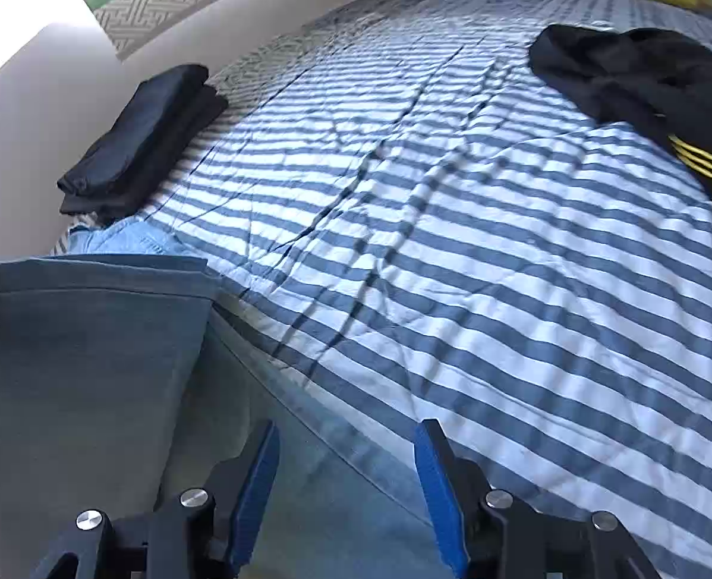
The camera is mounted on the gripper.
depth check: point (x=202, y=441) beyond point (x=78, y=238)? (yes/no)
No.
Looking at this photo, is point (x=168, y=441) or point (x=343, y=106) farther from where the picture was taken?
Point (x=343, y=106).
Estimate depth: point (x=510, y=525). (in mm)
65 millimetres.
